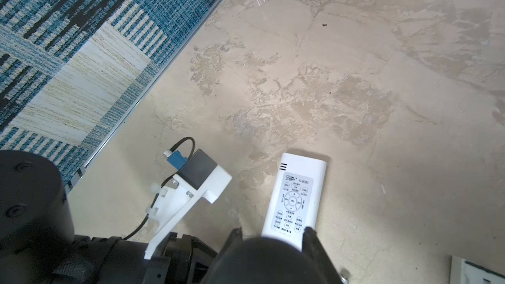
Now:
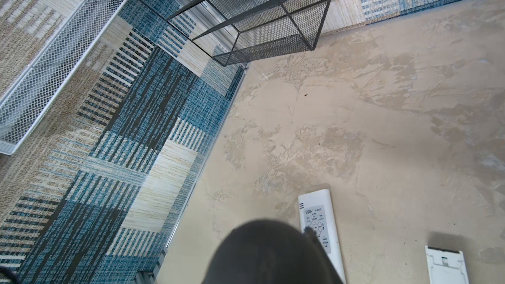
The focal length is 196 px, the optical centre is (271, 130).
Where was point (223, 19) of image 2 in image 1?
out of view
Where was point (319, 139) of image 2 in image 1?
[331, 87]
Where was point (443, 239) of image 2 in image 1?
[475, 252]
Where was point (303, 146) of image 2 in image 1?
[306, 89]
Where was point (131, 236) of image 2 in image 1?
[28, 141]
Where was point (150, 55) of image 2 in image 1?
out of view
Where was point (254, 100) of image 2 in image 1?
[247, 13]
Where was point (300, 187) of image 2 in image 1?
[291, 140]
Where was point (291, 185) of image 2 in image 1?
[278, 134]
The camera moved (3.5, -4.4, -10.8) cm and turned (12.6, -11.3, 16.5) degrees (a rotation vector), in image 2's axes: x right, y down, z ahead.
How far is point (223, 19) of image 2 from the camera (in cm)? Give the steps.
Match in image 1: out of view, so can't triangulate
Estimated depth: about 57.8 cm
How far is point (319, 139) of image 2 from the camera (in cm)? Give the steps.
Match in image 1: (331, 87)
Lens distortion: small
Without the rotation = (331, 87) rotated by (-12.6, 11.3, -16.5) degrees = (364, 107)
Shift in x = 364 - 319 = 45 px
Pixels from centre = 364 - 271 = 93 px
Depth = (focal length * move right - pixels from centre * move ahead) / shift = (196 * 3.5 - 93 * (-10.8)) / 45 = (686 - (-1004.4)) / 45 = 1690.4 / 45 = 37.6 cm
